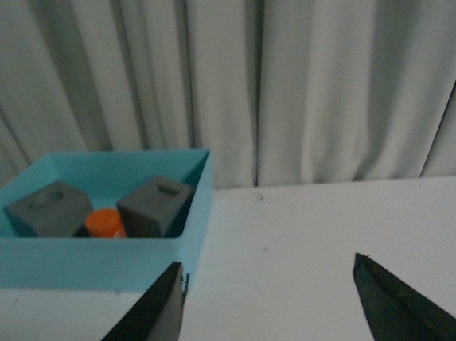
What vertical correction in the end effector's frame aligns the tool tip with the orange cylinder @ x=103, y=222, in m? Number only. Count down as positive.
0.186

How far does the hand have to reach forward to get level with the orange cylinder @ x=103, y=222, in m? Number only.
0.287

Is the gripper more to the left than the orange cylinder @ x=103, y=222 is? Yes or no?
no

